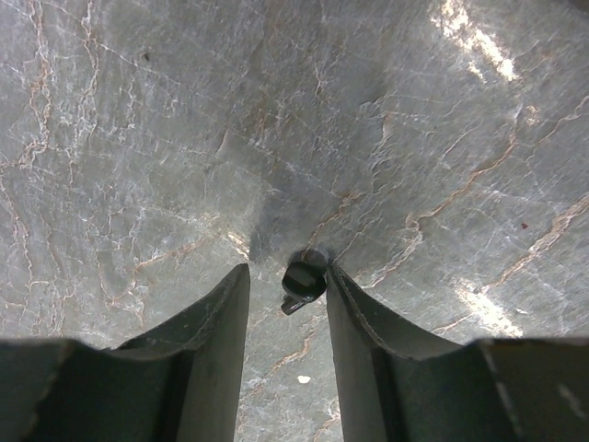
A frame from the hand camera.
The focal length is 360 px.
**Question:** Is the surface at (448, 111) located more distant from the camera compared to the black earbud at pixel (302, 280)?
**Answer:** No.

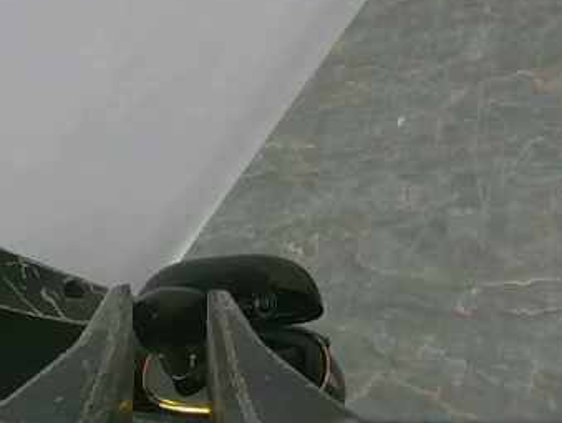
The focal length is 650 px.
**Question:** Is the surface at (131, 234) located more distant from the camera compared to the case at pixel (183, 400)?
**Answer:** Yes.

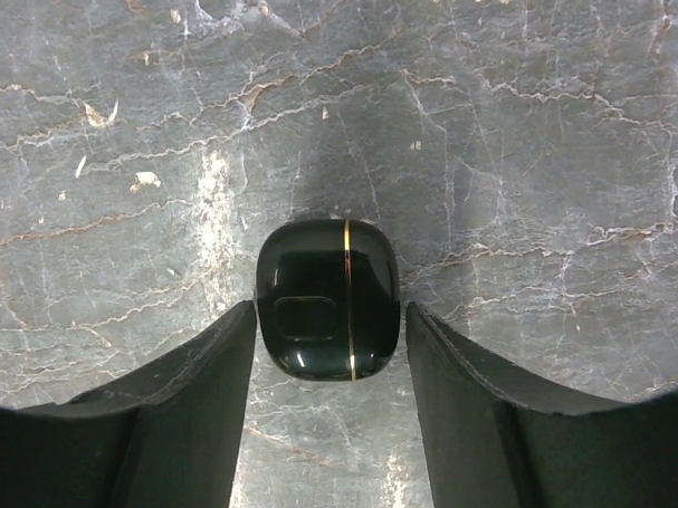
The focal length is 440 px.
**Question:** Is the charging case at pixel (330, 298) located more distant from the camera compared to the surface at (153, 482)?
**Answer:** Yes.

